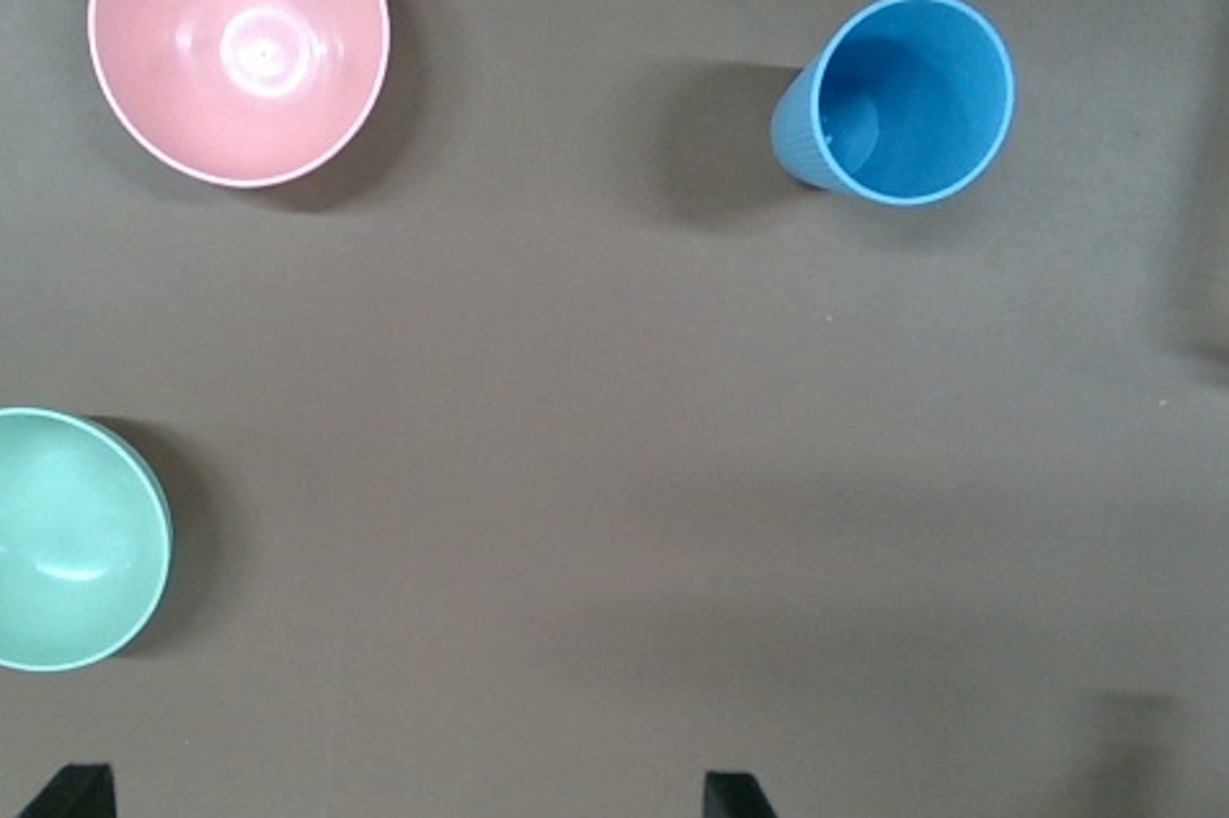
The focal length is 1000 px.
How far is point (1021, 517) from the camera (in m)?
0.535
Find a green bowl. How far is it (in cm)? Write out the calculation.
Location: (32, 530)
Edge pixels: (1, 665), (63, 414)
Span in pixels = √((63 - 1)² + (665 - 414)²) = 259 px
Real span ≈ 13.1 cm
Distance from the camera = focal length · real span / span in pixels = 1000 · 13.1 / 259 = 50.6 cm
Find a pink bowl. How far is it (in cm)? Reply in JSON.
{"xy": [238, 27], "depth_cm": 48.2}
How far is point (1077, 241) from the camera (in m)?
0.509
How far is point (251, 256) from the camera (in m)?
0.515
